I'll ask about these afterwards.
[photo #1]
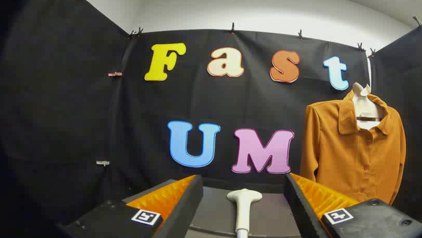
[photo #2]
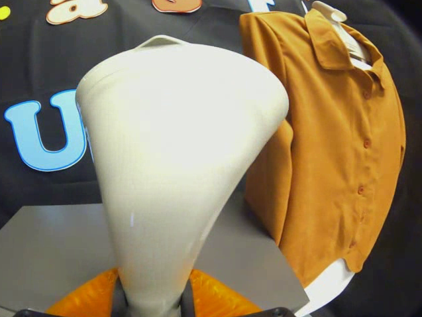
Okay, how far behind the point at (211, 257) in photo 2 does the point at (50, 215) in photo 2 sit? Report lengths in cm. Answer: Approximately 7.5 cm.
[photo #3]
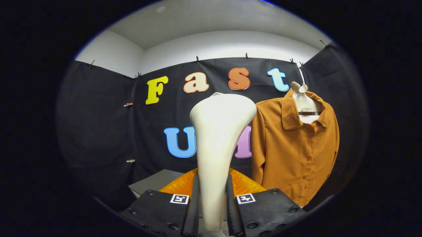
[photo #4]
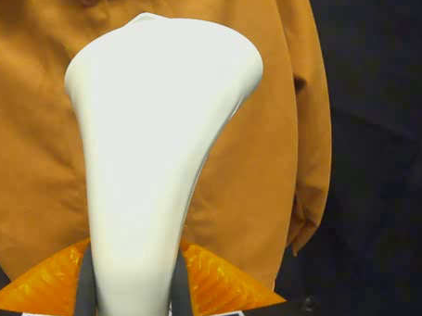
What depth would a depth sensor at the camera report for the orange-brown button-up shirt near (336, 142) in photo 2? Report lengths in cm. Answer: Approximately 31.1 cm.
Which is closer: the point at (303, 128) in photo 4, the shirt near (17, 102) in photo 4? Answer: The shirt near (17, 102) in photo 4.
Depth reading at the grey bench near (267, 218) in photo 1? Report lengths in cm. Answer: Approximately 40.2 cm.
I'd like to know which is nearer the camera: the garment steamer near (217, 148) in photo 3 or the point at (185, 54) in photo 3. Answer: The garment steamer near (217, 148) in photo 3.
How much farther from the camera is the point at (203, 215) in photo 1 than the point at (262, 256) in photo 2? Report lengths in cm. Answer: 14.9 cm.
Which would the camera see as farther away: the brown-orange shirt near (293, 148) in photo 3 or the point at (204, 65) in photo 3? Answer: The point at (204, 65) in photo 3.
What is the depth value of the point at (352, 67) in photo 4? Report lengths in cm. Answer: Approximately 68.7 cm.
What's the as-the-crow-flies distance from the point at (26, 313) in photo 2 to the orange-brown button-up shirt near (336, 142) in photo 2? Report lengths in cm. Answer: Approximately 40.2 cm.
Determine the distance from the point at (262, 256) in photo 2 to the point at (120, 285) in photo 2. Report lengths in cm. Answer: Approximately 23.9 cm.
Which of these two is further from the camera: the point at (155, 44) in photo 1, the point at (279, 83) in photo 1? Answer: The point at (155, 44) in photo 1.
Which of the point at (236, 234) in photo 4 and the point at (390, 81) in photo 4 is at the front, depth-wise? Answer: The point at (236, 234) in photo 4.
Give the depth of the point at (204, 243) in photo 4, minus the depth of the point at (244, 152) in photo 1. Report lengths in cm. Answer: -62.9 cm.
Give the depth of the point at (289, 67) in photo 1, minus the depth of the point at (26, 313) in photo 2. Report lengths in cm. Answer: 93.4 cm.
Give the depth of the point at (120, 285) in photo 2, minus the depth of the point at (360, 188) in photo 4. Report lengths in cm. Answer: -65.5 cm.
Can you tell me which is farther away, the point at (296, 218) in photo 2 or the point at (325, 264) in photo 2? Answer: The point at (325, 264) in photo 2.
